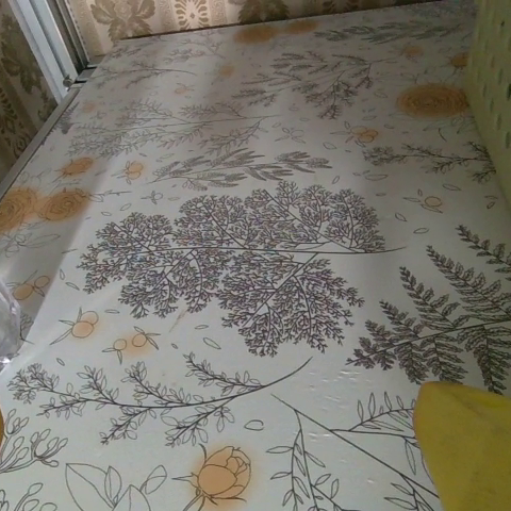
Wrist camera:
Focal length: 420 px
<question>left shift needed to align gripper with the yellow basket at <500, 69>? Return JSON.</question>
<answer>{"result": false}</answer>
<question>What vertical correction in the tool frame aligns the tool tip with the yellow basket at <500, 69>? I need it in inches. Return JSON. Positive means up.</question>
<answer>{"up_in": 2.6}</answer>
<question>How far must the end effector move forward until its tips are level with the yellow basket at <500, 69>? I need it in inches. Return JSON.</question>
<answer>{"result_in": 5.7}</answer>
